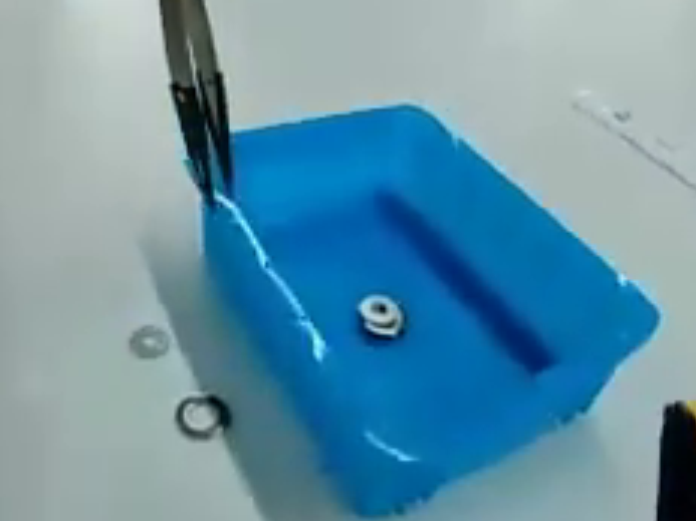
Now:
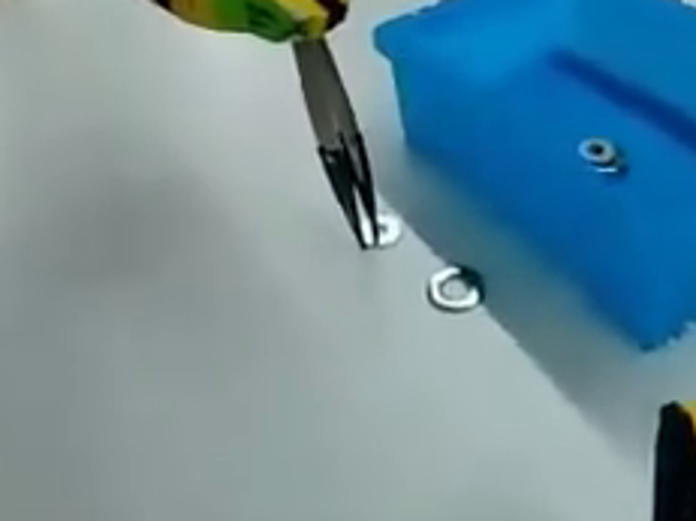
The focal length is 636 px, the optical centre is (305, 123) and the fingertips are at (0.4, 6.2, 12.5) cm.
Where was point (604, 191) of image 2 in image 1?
[372, 355]
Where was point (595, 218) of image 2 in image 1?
[351, 383]
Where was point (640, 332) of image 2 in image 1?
[362, 500]
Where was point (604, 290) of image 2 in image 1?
[338, 454]
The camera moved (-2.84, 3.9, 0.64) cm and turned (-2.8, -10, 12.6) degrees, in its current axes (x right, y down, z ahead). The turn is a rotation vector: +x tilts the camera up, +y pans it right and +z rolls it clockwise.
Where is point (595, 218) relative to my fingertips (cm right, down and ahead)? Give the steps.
Match in image 1: (351, 383)
Lens distortion: too large to triangulate
Depth by eye ≈ 17.0 cm
Right of the camera ≈ 8.4 cm
Down from the camera ≈ 2.8 cm
From the fingertips = (right, down, depth) - fingertips = (8.4, 2.8, 17.0) - (0.4, 6.2, 12.5) = (8.0, -3.4, 4.5) cm
Between the fingers? no
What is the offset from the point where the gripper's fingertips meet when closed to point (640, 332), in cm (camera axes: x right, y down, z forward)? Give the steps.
Match in image 1: (362, 500)
Lens distortion: too large to triangulate
Depth by eye ≈ 16.5 cm
Right of the camera ≈ 10.1 cm
Down from the camera ≈ 6.3 cm
From the fingertips = (right, down, depth) - fingertips = (10.1, 6.3, 16.5) - (0.4, 6.2, 12.5) = (9.7, 0.1, 4.0) cm
Between the fingers? no
